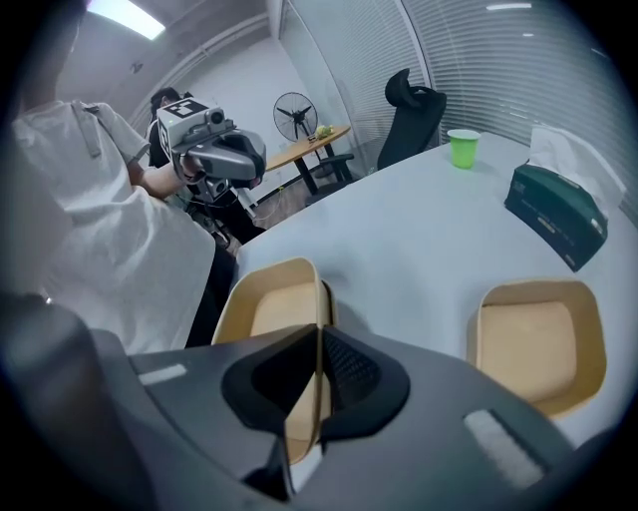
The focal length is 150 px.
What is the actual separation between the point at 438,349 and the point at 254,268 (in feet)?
1.096

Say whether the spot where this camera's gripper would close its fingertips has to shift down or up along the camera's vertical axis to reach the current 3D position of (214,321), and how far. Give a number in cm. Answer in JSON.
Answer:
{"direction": "down", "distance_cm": 7.5}

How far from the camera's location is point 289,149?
4.633ft

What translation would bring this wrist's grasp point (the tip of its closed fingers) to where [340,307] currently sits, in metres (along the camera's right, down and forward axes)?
(0.031, 0.015, 0.075)

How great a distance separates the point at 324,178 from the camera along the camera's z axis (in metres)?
2.477

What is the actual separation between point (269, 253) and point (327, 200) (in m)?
0.189

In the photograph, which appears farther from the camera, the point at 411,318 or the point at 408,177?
the point at 408,177

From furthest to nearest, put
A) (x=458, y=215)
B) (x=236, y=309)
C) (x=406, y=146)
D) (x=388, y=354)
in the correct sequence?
(x=406, y=146)
(x=458, y=215)
(x=236, y=309)
(x=388, y=354)

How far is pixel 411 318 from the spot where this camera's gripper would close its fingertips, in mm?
109

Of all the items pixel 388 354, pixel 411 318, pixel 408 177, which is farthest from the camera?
pixel 408 177

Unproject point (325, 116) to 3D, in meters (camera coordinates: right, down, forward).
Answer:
(0.063, -2.031, 1.751)

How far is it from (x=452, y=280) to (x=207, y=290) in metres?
0.389

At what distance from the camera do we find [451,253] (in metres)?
0.157

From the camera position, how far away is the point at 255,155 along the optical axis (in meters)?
0.139

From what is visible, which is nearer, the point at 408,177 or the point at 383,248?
the point at 383,248

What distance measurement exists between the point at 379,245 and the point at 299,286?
0.428 feet

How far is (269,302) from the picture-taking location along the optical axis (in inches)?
7.22

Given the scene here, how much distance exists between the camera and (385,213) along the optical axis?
0.822 feet

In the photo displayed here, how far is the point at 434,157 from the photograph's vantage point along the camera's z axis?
30.1cm

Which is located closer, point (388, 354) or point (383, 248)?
point (388, 354)

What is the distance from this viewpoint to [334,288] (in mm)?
202

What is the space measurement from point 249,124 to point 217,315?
9.881 ft

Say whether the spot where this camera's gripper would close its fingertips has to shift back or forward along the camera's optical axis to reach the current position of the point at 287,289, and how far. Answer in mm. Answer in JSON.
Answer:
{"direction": "forward", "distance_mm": 78}

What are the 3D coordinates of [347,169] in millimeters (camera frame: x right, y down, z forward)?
(193, -626, 1011)

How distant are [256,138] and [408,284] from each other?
0.898 feet

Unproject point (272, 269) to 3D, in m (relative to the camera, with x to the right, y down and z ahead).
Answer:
(-0.058, 0.019, 0.174)

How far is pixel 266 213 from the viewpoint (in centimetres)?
259.4
